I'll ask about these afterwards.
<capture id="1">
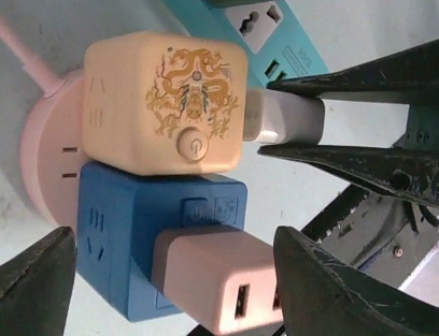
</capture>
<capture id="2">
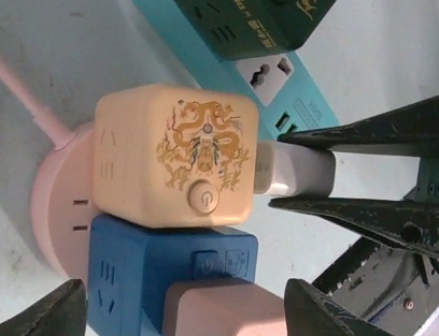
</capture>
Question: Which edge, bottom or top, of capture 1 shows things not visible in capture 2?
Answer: Bottom.

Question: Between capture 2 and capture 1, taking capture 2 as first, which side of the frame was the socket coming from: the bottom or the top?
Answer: The bottom.

